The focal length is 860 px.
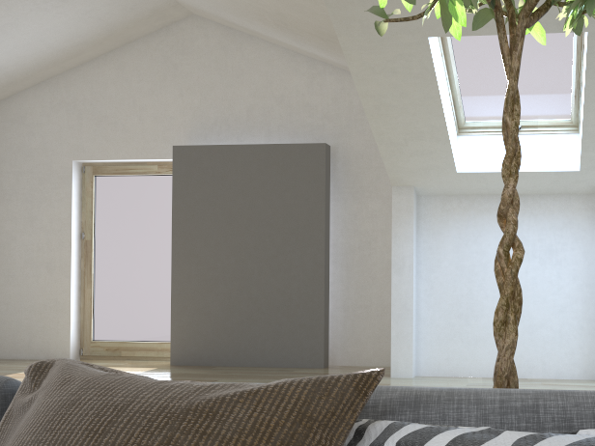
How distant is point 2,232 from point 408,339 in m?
4.88

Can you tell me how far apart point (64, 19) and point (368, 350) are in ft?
14.3

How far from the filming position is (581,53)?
6180 millimetres

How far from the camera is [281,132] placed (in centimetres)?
913

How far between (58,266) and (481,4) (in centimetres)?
847

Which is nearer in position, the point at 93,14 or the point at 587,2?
the point at 587,2

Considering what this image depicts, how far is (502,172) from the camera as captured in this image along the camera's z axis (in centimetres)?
159

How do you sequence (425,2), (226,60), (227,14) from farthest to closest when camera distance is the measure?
(226,60)
(227,14)
(425,2)

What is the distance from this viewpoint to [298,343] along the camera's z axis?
8.58 meters

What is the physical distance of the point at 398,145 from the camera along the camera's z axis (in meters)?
7.04

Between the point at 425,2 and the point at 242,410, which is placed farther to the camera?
the point at 425,2

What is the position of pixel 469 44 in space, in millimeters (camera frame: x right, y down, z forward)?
(1278, -1329, 6347)

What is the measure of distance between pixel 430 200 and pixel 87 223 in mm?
4087

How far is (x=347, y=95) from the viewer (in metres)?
8.95

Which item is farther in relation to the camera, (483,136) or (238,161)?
(238,161)

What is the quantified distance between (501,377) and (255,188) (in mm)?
7355

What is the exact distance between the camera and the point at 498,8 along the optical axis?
5.30 ft

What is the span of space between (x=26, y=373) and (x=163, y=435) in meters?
0.37

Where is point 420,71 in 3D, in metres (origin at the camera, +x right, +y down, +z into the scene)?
(0.87, -1.07, 6.09)

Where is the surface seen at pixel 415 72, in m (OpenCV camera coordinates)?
(0.84, -1.07, 6.11)

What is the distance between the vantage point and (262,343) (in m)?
8.70

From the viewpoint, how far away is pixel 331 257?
8.88 m

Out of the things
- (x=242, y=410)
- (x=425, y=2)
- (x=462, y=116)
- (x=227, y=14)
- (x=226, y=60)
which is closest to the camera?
(x=242, y=410)
